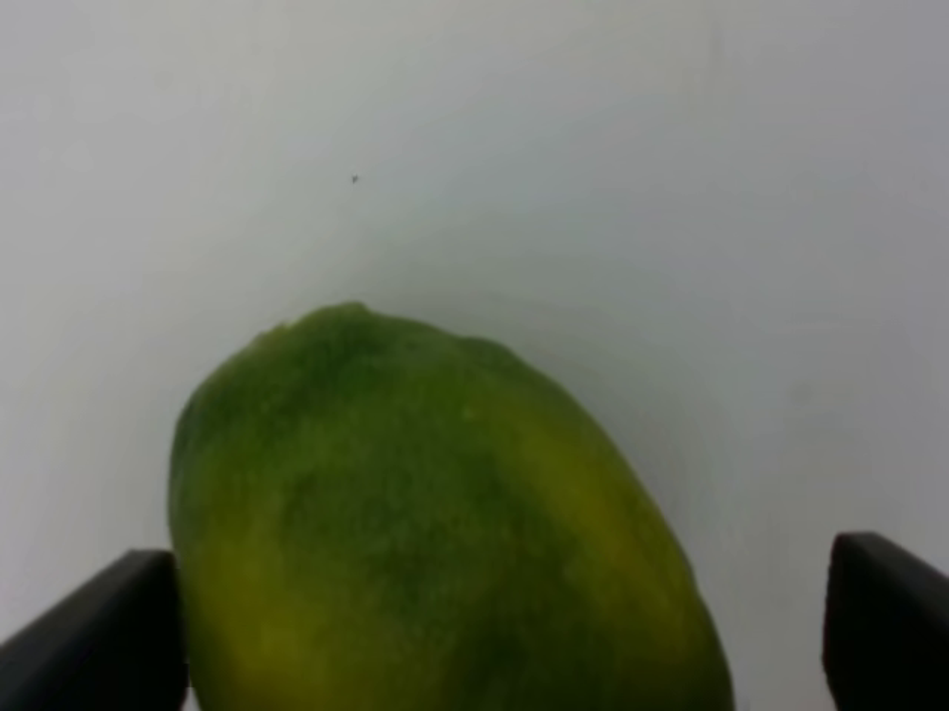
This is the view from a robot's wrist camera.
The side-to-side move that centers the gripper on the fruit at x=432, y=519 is 9 mm to the left.
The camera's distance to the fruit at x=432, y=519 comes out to 94 mm.
